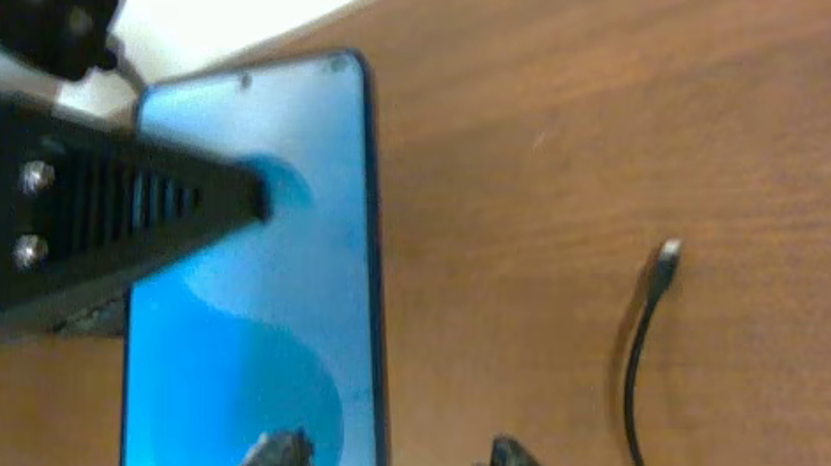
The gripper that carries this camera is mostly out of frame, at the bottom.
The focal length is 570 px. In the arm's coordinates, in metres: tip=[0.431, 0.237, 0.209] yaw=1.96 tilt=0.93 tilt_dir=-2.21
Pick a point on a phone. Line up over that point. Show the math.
Phone: at (256, 334)
Going straight down, the gripper lands at: (667, 452)
Offset right in the image ≈ -0.060 m
Offset up in the image ≈ 0.030 m
Image right, in the arm's axes = (cos(yaw), sin(yaw)) = (cos(1.96), sin(1.96)) = (-0.379, 0.925)
Image up, in the arm's axes = (-sin(yaw), cos(yaw)) = (-0.925, -0.379)
Move = offset right * image right + offset up * image up = -0.060 * (-0.379, 0.925) + 0.030 * (-0.925, -0.379) = (-0.005, -0.067) m
Goal = tip + move = (0.431, 0.237) + (-0.005, -0.067) = (0.426, 0.170) m
Length of the move = sqrt((-0.005)^2 + (-0.067)^2) = 0.067 m
Lined up before moving (within 0.02 m)? 0.067 >= 0.02, so no
